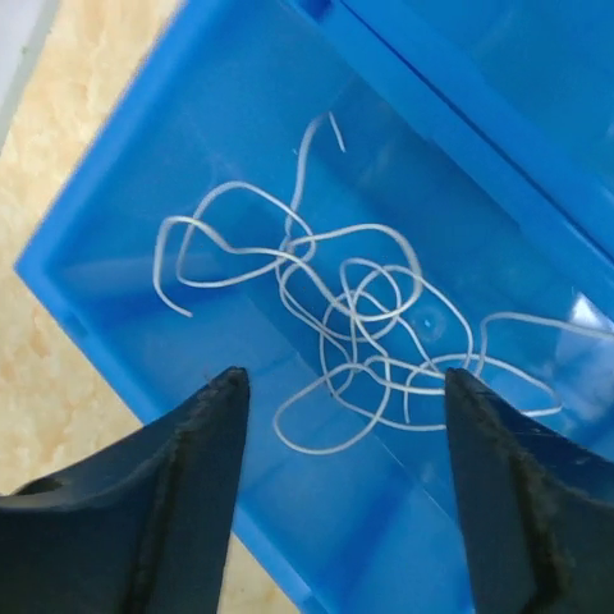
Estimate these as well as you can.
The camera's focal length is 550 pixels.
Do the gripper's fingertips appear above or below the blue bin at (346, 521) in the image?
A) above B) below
A) above
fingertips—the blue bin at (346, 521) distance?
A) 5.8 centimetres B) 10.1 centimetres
B) 10.1 centimetres
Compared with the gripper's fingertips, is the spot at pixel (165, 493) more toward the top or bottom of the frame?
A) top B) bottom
B) bottom
